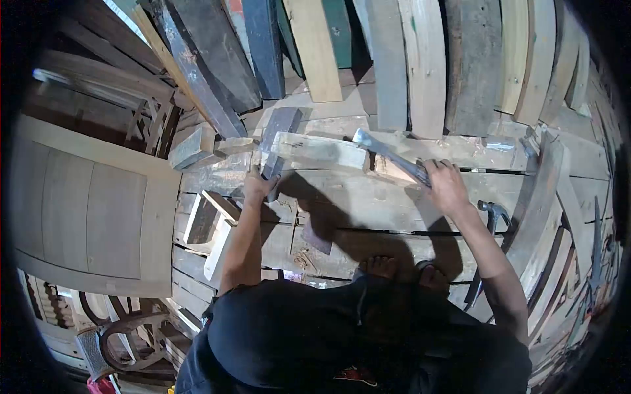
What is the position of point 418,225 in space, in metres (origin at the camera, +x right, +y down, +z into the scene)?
(0.281, 0.085, 0.527)

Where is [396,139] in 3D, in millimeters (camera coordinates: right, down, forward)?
(234, -173, 576)

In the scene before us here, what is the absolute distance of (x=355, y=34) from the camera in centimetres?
50.7

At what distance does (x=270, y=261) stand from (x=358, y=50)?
806 millimetres

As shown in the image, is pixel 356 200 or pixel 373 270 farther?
pixel 356 200

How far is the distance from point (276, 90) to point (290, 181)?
0.364 metres

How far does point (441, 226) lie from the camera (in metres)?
0.498

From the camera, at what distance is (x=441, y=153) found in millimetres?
518

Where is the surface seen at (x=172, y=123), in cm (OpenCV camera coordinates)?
(-96.9, -47.0, 100.1)

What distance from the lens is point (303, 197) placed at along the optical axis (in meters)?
0.659

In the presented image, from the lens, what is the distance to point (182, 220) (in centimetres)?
87.7

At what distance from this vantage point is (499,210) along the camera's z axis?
1.363ft

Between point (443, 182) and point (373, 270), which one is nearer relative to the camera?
point (443, 182)

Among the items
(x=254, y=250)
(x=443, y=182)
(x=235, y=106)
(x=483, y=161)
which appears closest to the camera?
(x=443, y=182)

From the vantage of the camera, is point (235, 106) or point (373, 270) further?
point (235, 106)

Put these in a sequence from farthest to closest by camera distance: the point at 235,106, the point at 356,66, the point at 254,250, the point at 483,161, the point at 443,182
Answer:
the point at 235,106
the point at 356,66
the point at 483,161
the point at 254,250
the point at 443,182

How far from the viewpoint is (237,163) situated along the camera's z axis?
0.782 m

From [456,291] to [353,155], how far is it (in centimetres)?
50.5

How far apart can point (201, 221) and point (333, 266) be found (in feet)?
1.735

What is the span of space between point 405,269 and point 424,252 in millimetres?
75

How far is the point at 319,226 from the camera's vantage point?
2.038 feet

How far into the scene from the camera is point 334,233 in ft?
1.982

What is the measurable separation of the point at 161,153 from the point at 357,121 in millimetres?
1142
